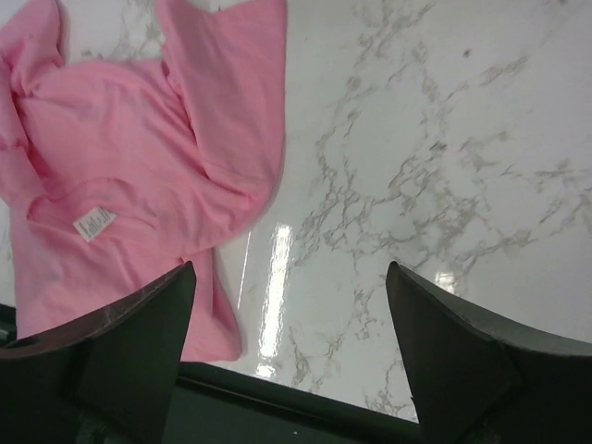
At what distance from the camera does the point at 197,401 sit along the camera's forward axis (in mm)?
343

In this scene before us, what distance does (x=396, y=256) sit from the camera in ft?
1.003

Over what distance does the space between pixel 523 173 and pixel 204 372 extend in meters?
0.331

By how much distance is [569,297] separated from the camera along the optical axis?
26.9 centimetres

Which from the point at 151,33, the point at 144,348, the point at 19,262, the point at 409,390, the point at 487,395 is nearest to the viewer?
the point at 487,395

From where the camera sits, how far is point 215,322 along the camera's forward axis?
0.327 meters

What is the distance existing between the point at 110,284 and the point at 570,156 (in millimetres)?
433

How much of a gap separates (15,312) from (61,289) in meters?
0.107

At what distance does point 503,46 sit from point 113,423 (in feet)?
1.177

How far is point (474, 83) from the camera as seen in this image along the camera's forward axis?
30.0 cm

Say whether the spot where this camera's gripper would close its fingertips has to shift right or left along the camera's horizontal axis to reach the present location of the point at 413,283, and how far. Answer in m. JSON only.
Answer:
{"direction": "right", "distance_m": 0.041}

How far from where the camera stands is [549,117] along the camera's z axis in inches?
11.12

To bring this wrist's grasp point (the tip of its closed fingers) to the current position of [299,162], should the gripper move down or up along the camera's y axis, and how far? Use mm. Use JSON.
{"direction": "up", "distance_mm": 77}

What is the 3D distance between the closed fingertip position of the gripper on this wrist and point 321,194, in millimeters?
187

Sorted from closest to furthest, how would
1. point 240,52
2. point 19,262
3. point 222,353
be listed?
point 222,353, point 240,52, point 19,262

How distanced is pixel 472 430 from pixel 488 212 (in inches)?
9.66

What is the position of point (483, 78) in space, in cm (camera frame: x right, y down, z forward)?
(15.7, -12.1, 29.8)

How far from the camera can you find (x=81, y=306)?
37.1 centimetres

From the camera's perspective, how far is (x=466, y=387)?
0.268ft

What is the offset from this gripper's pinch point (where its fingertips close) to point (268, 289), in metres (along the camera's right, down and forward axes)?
(-0.022, 0.041, 0.185)

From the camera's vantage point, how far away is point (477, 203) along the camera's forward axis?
29.2 centimetres

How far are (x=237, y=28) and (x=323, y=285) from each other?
0.889 feet

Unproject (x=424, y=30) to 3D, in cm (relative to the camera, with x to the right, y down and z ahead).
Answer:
(11.4, -16.9, 31.5)

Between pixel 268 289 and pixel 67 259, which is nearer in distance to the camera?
pixel 268 289

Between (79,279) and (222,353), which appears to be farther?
(79,279)

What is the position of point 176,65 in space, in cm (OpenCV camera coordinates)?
(-11.3, -15.0, 34.2)

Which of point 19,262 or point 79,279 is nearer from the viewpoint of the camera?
point 79,279
